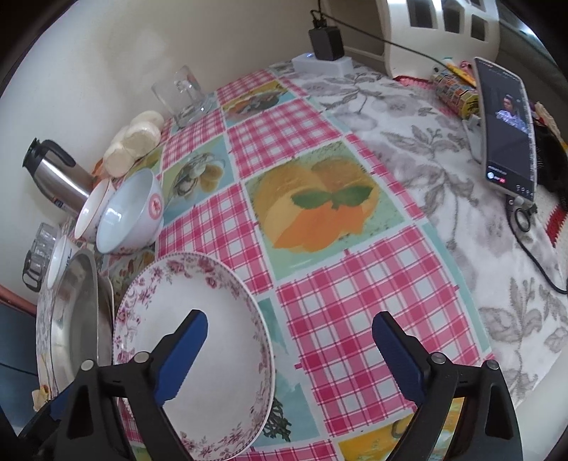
Measured from the camera, the point at 304,364 is 0.136 m away.
From the viewpoint of this photo, the point at 224,289 is 0.165 m away.
The point at 376,120 lies at roughly 0.210 m from the camera.
The distance separating the point at 304,364 and the point at 376,120 is roughly 0.262 m.
Looking through the camera, the point at 134,161 is about 0.355 m away.
The point at 134,242 has a depth from the camera of 0.185 m.
